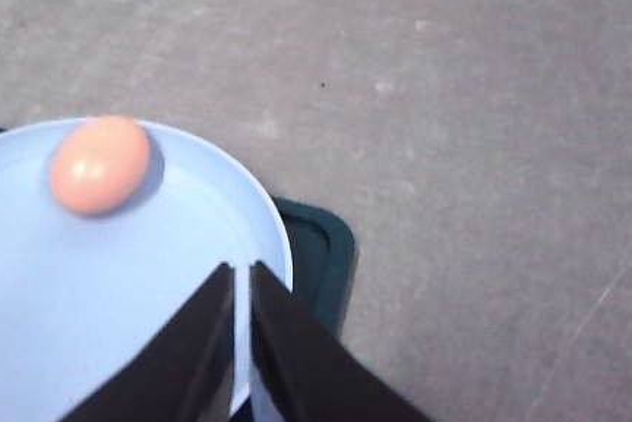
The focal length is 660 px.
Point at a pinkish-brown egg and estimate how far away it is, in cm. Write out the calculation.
Position in the image: (101, 161)
Edges: (61, 203), (140, 124)
Size in the image = sqrt((140 - 61)^2 + (203 - 124)^2) = 112 px
Real size: about 5.6 cm
Depth = focal length * real size / size in the image = 660 * 5.6 / 112 = 33.0 cm
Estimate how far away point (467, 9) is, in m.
0.515
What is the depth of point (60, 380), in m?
0.279
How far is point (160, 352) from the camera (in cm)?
8.8
